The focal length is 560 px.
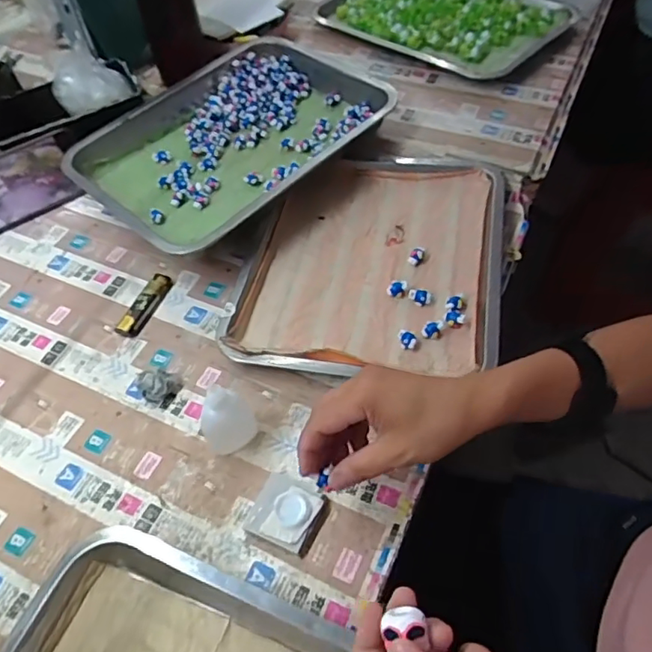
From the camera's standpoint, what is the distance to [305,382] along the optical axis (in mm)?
518

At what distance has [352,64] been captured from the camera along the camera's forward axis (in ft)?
2.477

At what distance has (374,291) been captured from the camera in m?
0.575

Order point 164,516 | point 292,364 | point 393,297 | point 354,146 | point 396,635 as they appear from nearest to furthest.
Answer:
1. point 396,635
2. point 164,516
3. point 292,364
4. point 393,297
5. point 354,146

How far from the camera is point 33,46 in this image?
828 mm

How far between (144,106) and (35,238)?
0.677 ft

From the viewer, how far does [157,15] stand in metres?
0.704

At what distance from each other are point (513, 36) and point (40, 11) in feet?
2.212

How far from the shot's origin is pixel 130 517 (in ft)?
1.492

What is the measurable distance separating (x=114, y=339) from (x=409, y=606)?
382 mm

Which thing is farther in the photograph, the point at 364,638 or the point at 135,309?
the point at 135,309

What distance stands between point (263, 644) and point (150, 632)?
80 millimetres

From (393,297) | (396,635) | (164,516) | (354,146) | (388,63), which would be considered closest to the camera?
(396,635)

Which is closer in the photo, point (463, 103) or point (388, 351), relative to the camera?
point (388, 351)

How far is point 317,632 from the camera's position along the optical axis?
377mm

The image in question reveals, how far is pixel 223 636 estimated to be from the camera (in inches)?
15.41

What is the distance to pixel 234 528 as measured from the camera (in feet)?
1.455

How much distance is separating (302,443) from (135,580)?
168mm

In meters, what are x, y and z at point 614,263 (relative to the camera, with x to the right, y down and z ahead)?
(0.699, -0.153, 1.363)

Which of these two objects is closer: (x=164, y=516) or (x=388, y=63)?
(x=164, y=516)

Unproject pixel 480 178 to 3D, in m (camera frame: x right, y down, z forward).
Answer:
(0.172, -0.164, 0.626)

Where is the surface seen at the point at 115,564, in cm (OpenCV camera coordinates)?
(-15.9, 18.0, 42.6)

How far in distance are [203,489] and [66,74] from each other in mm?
503
